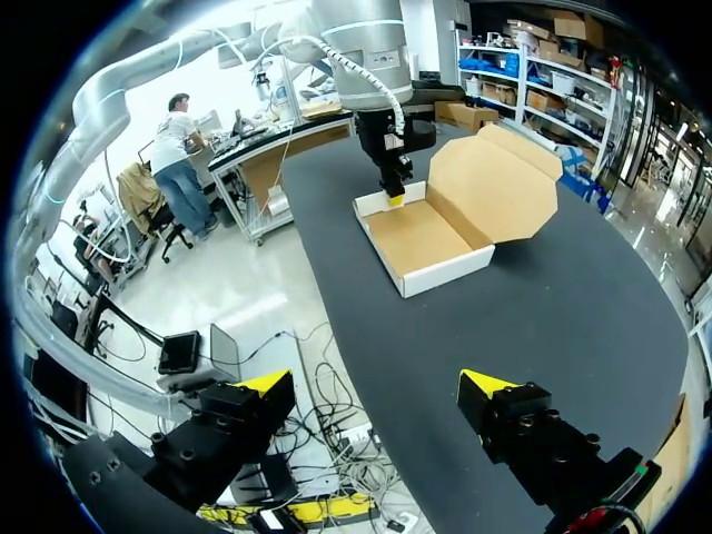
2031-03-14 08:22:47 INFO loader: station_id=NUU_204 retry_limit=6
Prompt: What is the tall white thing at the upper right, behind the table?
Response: A shelving unit full of boxes

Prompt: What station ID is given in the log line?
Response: NUU_204

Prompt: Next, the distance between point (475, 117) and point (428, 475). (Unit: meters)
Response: 2.29 m.

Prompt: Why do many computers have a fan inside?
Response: The fan moves air over the hot parts to keep them from overheating.

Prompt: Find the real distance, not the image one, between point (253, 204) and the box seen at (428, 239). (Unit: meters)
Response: 2.00 m.

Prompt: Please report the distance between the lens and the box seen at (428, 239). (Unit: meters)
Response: 0.36 m.

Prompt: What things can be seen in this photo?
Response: An open box on a dark table, robot arms, gripper fingers, tangled cables, shelves, desks, a chair and two people.

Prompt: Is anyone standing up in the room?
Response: Yes, one person is.

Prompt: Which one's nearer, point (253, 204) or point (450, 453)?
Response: Point (450, 453).

